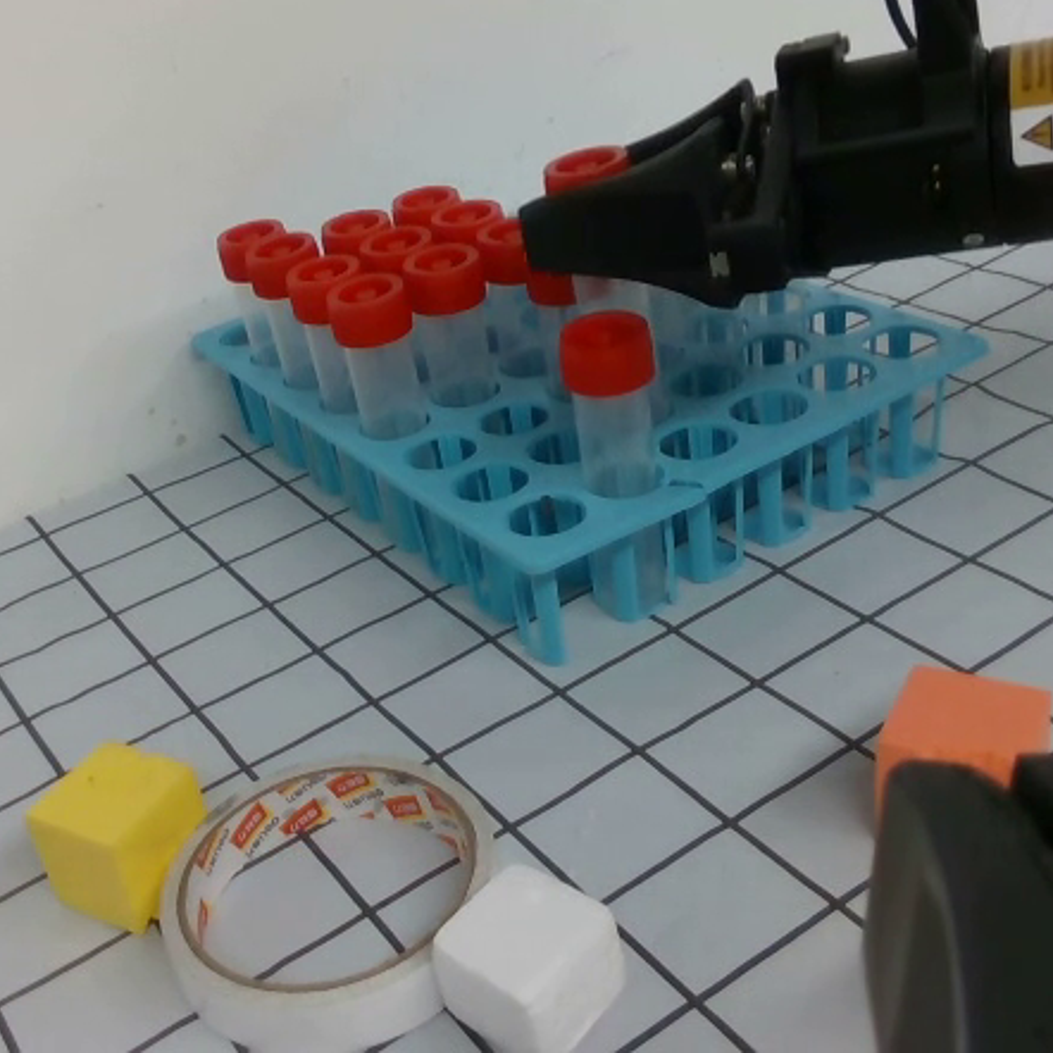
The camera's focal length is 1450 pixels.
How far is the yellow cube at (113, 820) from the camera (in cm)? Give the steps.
Real span ≈ 4.9 cm
Edge pixels: (71, 907), (146, 753)
Span in pixels = √((146 − 71)² + (907 − 753)²) = 171 px
Depth = focal length × real span / span in pixels = 1450 × 4.9 / 171 = 41.5 cm
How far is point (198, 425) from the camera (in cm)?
67.9
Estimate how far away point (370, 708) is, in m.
0.483
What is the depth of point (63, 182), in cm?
60.1
